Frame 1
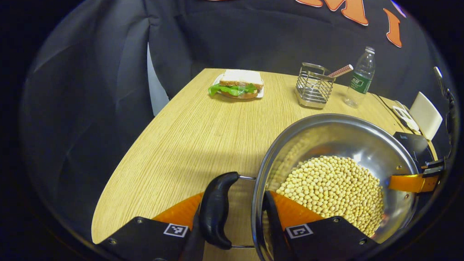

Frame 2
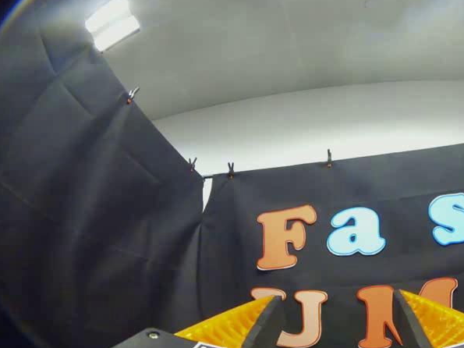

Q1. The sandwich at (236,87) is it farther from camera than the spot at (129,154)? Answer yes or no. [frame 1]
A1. Yes.

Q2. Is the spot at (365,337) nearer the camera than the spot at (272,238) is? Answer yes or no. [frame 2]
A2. Yes.

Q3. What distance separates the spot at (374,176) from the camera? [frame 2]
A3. About 916 mm.

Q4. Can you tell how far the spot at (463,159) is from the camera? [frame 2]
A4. About 713 mm.

